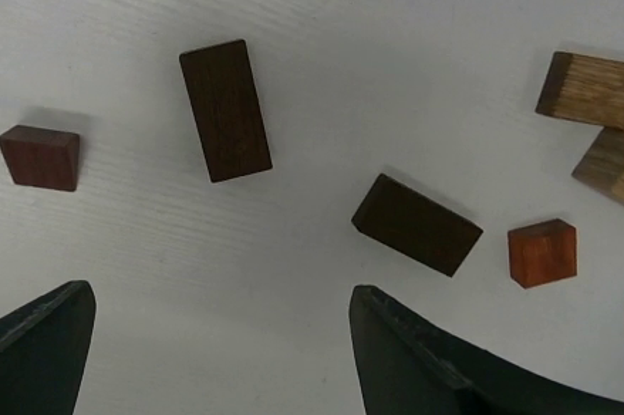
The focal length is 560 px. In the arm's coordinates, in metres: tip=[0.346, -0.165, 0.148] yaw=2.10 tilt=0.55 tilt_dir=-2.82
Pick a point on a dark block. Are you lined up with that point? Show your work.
Dark block: at (216, 71)
Spot straight below the gripper: (198, 175)
Error right in the picture ≈ 0.010 m
Error up in the picture ≈ 0.050 m
Picture right, in the arm's axes = (cos(yaw), sin(yaw)) = (cos(2.10), sin(2.10)) = (-0.505, 0.863)
Picture up, in the arm's axes = (-sin(yaw), cos(yaw)) = (-0.863, -0.505)
Move = error right × picture right + error up × picture up = 0.010 × (-0.505, 0.863) + 0.050 × (-0.863, -0.505) = (-0.048, -0.017) m
Goal = tip + move = (0.346, -0.165) + (-0.048, -0.017) = (0.298, -0.182) m
Length of the move = √((-0.048)² + (-0.017)²) = 0.051 m
Lined up (within 0.02 m)? 0.051 ≥ 0.02, so no
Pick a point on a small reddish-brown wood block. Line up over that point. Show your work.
Small reddish-brown wood block: at (542, 249)
Spot straight below the gripper: (198, 175)
Error right in the picture ≈ 0.175 m
Error up in the picture ≈ -0.039 m
Picture right, in the arm's axes = (cos(yaw), sin(yaw)) = (cos(2.10), sin(2.10)) = (-0.505, 0.863)
Picture up, in the arm's axes = (-sin(yaw), cos(yaw)) = (-0.863, -0.505)
Move = error right × picture right + error up × picture up = 0.175 × (-0.505, 0.863) + (-0.039) × (-0.863, -0.505) = (-0.055, 0.171) m
Goal = tip + move = (0.346, -0.165) + (-0.055, 0.171) = (0.291, 0.006) m
Length of the move = √((-0.055)² + 0.171²) = 0.180 m
Lined up before the move (within 0.02 m)? 0.180 ≥ 0.02, so no
